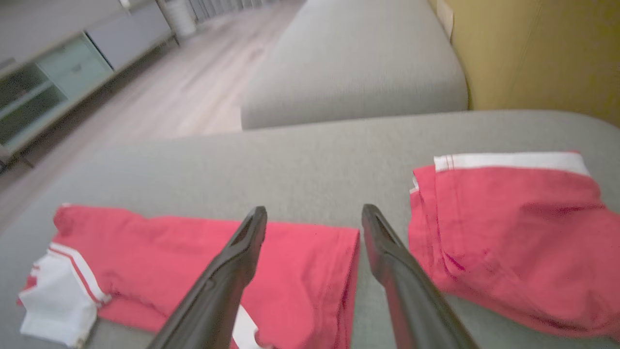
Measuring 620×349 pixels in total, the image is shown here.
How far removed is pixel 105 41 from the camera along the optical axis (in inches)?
73.26

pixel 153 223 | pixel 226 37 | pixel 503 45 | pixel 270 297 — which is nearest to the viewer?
pixel 270 297

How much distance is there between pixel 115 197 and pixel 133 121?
1527 millimetres

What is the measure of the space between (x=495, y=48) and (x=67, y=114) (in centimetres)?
302.2

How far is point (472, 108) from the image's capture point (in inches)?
20.50

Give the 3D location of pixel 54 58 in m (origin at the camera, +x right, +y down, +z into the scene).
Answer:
(-1.803, -0.949, 1.562)

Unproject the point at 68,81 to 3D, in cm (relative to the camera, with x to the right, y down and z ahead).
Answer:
(-178.0, -82.7, 165.9)

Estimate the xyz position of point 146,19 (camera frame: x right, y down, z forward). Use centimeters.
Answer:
(-159.3, -169.0, 222.0)

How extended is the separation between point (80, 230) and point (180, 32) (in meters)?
3.405

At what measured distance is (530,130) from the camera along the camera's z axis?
31.5 centimetres

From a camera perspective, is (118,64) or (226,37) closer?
(118,64)

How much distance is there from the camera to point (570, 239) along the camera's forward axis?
6.43 inches

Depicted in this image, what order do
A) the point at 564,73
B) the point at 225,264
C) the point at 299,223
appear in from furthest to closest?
the point at 564,73, the point at 299,223, the point at 225,264

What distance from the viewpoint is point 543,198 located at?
7.43 inches

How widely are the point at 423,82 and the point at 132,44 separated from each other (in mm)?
2702

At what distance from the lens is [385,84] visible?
0.520 metres

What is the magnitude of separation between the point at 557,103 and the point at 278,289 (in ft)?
1.798

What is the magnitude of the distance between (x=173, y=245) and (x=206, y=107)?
1.389 metres

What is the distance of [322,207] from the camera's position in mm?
282

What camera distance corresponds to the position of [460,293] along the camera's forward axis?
0.188 metres

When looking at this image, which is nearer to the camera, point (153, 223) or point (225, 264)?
point (225, 264)

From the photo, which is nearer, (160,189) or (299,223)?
(299,223)

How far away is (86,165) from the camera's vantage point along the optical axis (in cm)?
52.7
